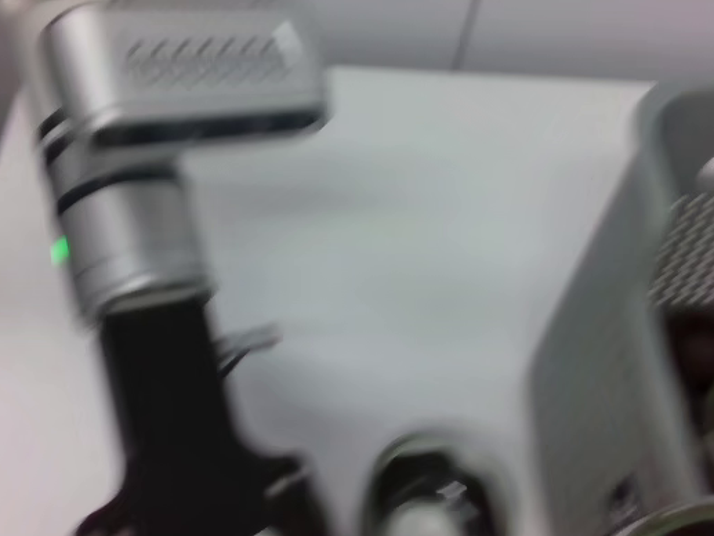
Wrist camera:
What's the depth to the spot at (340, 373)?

48.9 cm.

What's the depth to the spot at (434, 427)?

47.6 cm.

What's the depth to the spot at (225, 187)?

56.3 cm.

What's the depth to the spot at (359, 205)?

56.8 cm.

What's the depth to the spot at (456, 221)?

57.0 cm.

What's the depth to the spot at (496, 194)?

58.9 cm.

